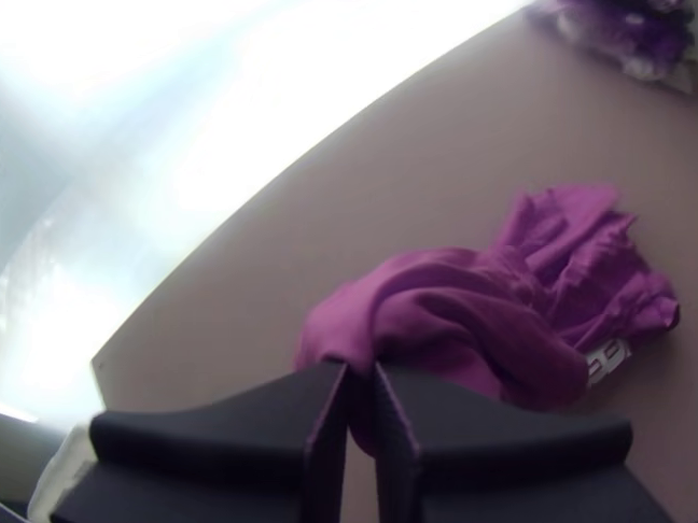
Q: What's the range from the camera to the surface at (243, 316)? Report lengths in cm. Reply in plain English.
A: The estimated depth of the surface at (243, 316) from the camera is 42.7 cm.
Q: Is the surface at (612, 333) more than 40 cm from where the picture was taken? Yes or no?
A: No
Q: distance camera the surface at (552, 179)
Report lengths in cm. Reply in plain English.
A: The distance from the camera to the surface at (552, 179) is 39.5 cm.
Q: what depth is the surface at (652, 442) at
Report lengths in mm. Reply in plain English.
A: The surface at (652, 442) is at a depth of 237 mm.
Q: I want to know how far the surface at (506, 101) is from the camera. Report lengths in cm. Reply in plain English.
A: From the viewpoint of this photo, the surface at (506, 101) is 47.0 cm away.
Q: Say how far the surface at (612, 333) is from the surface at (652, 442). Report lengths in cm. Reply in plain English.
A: Measured in 3D, the distance from the surface at (612, 333) to the surface at (652, 442) is 13.4 cm.
